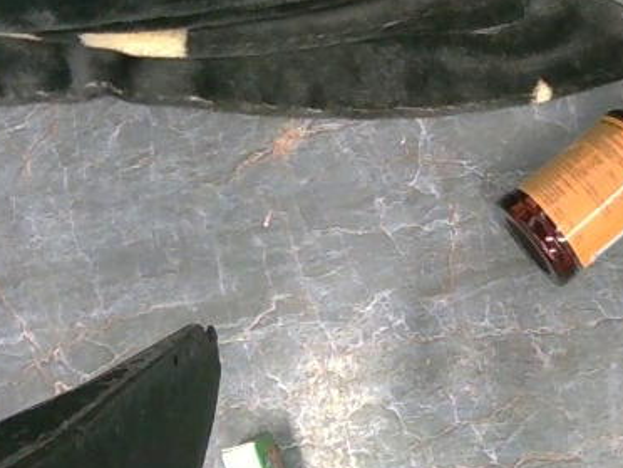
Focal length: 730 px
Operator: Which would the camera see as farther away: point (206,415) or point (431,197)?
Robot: point (431,197)
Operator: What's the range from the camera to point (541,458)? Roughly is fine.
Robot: roughly 30 centimeters
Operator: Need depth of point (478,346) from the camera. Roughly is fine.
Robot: roughly 31 centimeters
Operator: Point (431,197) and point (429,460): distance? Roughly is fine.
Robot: roughly 12 centimeters
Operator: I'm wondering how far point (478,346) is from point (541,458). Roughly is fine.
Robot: roughly 6 centimeters
